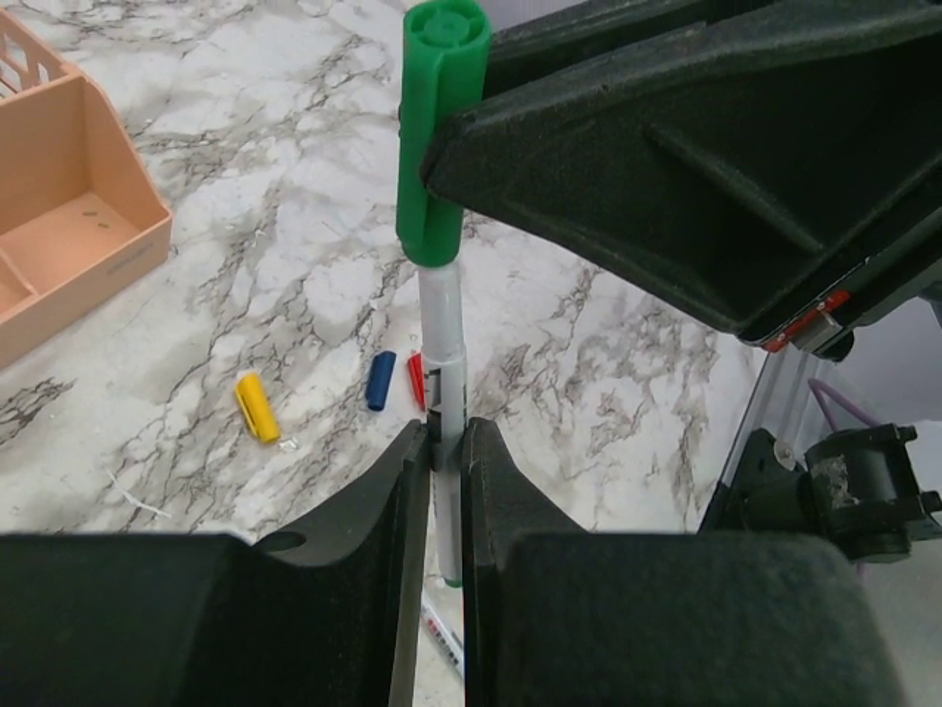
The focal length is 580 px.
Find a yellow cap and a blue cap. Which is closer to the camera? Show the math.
Yellow cap: pixel (250, 394), depth: about 33.4 cm
Blue cap: pixel (384, 361), depth: about 38.7 cm
Compare the depths: 33.4 < 38.7
Closer to the camera: yellow cap
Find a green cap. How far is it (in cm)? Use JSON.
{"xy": [446, 33], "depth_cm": 7.8}
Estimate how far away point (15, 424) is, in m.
0.281
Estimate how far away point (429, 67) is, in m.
0.078
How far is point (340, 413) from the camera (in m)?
0.366
